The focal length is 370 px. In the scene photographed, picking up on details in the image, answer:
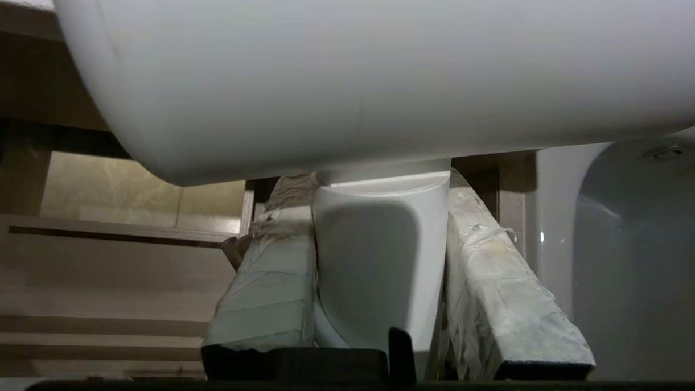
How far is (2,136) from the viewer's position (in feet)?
1.978

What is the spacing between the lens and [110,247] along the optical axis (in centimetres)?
60.5

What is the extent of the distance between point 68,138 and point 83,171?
0.059m

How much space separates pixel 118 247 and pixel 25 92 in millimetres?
286

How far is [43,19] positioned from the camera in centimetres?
27.1

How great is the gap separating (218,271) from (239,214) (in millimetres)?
108

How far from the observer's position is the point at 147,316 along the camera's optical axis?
61.6 cm

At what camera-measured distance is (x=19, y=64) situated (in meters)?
0.340

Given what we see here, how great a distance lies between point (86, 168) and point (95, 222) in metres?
0.097

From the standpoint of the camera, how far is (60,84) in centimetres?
38.7

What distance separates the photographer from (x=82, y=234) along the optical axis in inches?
23.57

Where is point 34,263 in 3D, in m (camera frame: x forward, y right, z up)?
(0.578, -0.496, -0.108)

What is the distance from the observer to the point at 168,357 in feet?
2.056

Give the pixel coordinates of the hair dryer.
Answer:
(377, 74)

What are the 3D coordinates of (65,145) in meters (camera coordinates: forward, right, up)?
(0.618, -0.478, 0.085)
